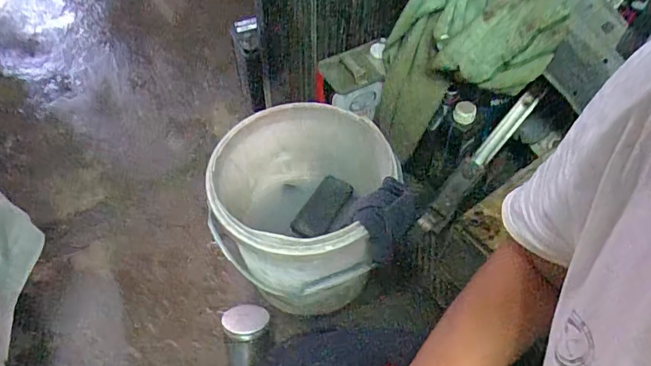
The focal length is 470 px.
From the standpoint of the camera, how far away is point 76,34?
1.31 m

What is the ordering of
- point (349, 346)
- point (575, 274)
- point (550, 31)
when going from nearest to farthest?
point (575, 274) < point (550, 31) < point (349, 346)

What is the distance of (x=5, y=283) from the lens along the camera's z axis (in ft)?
2.47

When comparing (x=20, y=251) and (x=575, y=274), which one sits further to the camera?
(x=20, y=251)

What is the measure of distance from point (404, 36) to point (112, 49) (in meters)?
0.86

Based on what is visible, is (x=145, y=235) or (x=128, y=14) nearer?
(x=145, y=235)

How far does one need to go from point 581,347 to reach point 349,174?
0.64m

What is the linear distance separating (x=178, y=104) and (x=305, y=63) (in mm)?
343

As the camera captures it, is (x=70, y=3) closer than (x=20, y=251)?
No

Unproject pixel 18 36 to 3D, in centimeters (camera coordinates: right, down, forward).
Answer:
(-83.4, -39.9, 127.9)

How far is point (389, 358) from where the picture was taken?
88.1 centimetres

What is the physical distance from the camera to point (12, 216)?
2.577 feet

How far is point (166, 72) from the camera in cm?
135.5

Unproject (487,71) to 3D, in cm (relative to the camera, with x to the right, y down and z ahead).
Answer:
(26.3, -18.1, 76.4)

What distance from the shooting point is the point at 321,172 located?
2.998 ft

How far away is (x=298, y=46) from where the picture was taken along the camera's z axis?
41.79 inches

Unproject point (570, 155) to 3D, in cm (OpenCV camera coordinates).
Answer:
(17.1, -1.9, 32.8)

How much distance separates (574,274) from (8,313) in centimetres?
81.1

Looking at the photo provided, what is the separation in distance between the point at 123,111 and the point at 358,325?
0.79 m

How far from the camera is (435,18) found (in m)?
0.78

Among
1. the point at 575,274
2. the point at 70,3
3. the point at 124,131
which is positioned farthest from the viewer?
the point at 70,3

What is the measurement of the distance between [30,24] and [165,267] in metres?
0.85

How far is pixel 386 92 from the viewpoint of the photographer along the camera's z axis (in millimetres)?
902
